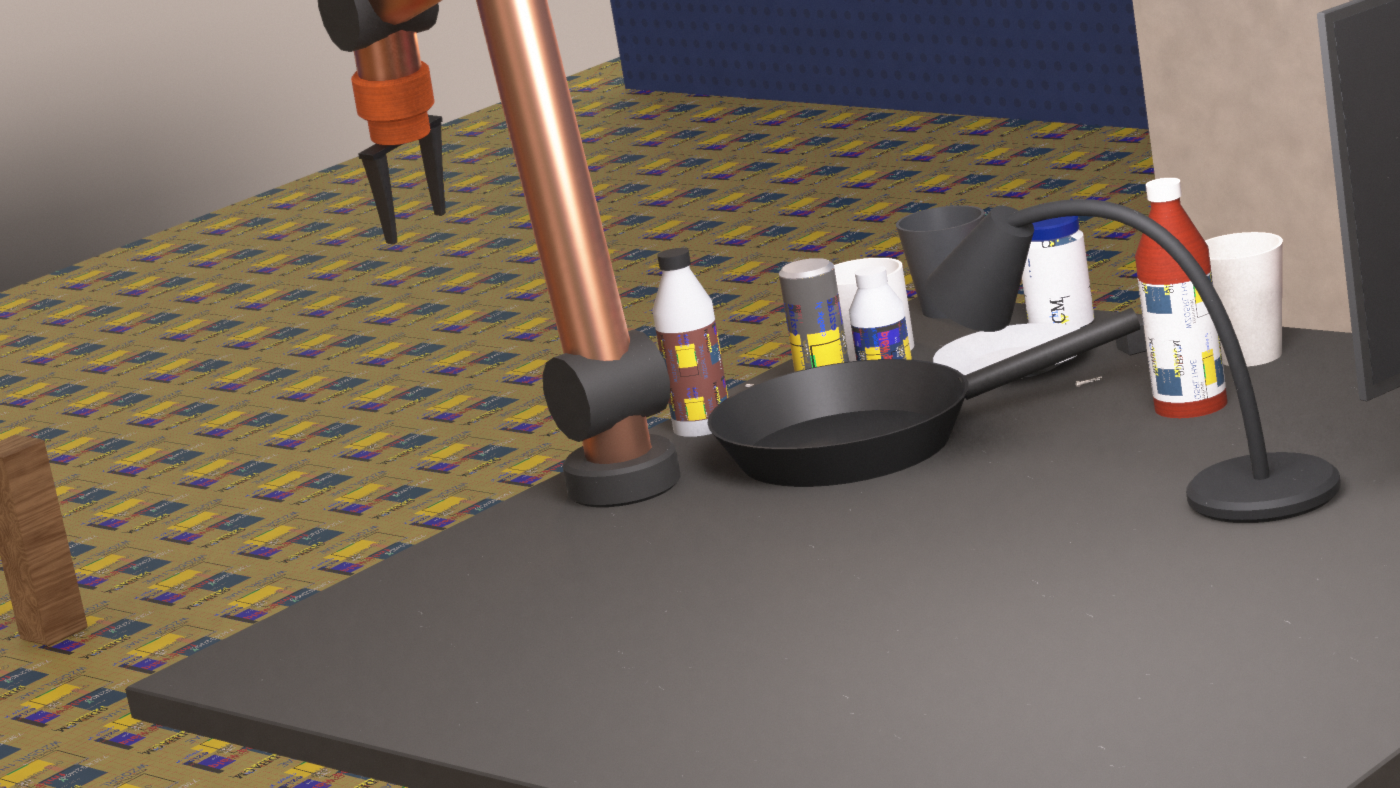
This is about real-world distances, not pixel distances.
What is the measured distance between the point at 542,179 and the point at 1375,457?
2.496 ft

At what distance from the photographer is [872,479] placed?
2.992 meters

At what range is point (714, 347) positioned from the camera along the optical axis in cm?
317.7

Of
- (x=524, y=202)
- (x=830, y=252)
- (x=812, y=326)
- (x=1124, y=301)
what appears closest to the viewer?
(x=812, y=326)

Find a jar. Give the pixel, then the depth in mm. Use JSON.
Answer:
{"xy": [1058, 274], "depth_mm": 3278}

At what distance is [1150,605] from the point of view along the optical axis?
2609 mm

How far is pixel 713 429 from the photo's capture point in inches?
120.50

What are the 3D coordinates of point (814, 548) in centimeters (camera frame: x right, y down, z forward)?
(9.7, 13.0, 285.0)

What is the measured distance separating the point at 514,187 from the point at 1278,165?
2594 mm

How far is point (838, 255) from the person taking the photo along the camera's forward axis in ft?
22.731

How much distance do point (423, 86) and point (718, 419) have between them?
0.430 metres

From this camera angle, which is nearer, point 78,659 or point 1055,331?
point 1055,331

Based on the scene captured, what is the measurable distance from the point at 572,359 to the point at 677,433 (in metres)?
0.222

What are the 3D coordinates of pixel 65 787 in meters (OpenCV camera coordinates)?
(-0.917, 0.569, 4.886)

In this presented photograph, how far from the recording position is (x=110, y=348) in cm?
717.2

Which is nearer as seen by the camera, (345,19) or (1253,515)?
(1253,515)

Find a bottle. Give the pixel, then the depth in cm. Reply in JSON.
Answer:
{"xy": [688, 344], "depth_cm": 316.2}

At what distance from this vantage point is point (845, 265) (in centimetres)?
337.0

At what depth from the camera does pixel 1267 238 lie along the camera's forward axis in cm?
313.4
